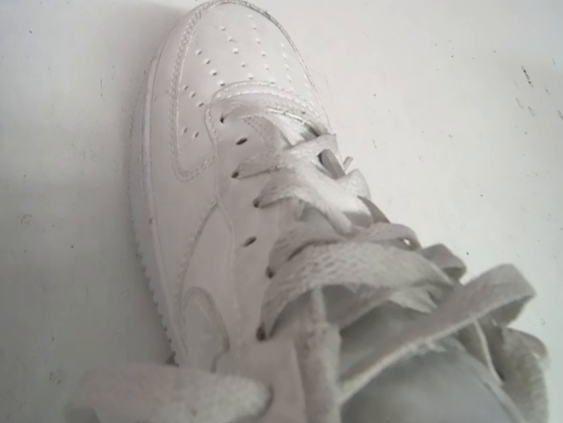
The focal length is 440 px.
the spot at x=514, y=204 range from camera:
0.33 m
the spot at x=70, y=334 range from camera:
0.16 m
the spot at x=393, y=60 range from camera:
0.34 m
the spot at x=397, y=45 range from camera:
0.35 m
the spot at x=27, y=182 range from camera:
0.17 m
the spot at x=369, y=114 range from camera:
0.30 m
